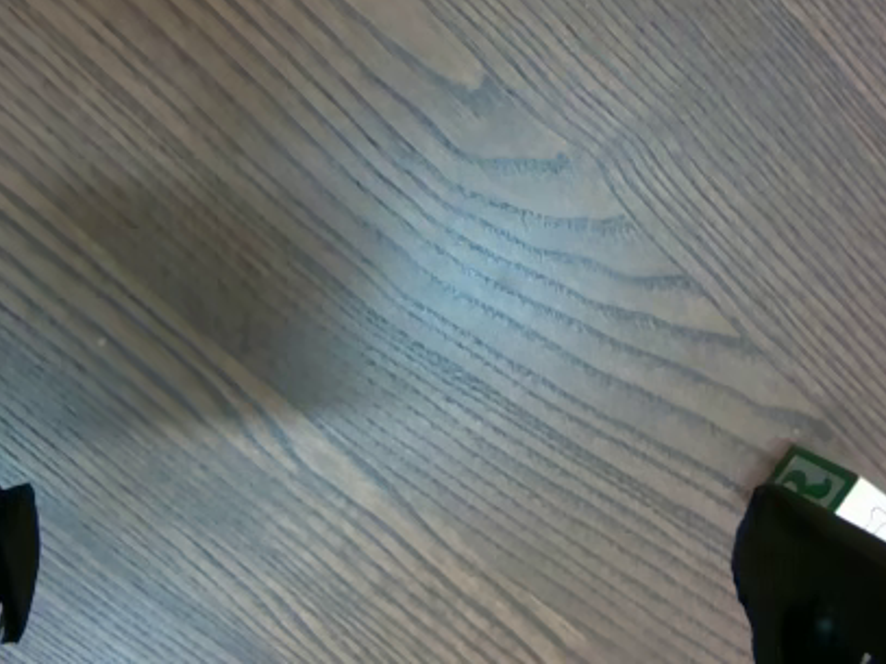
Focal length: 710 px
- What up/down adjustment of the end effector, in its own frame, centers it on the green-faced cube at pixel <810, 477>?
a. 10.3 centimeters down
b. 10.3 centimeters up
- a
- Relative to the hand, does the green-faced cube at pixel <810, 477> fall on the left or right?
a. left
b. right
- b
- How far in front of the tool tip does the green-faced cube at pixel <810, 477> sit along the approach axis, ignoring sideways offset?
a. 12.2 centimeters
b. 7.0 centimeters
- a
